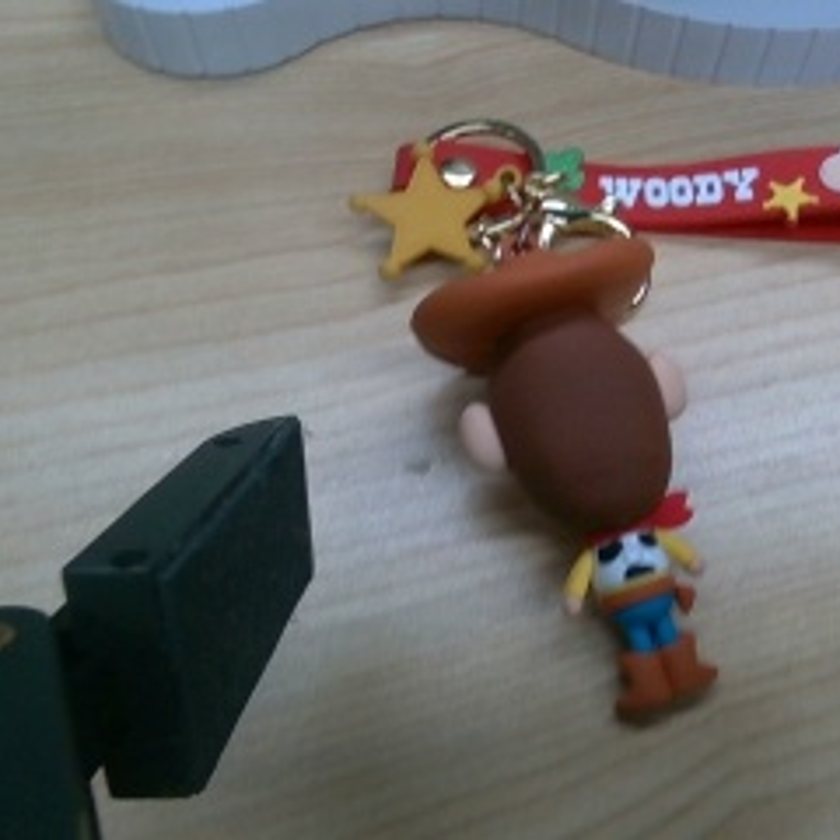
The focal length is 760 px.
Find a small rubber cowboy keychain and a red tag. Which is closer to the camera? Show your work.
Small rubber cowboy keychain: pixel (568, 428), depth ≈ 11.0 cm
Red tag: pixel (820, 194), depth ≈ 15.3 cm
Compare the depths: 11.0 < 15.3
Closer to the camera: small rubber cowboy keychain
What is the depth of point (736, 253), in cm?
15.7
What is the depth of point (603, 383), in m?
0.112
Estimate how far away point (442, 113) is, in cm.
17.4
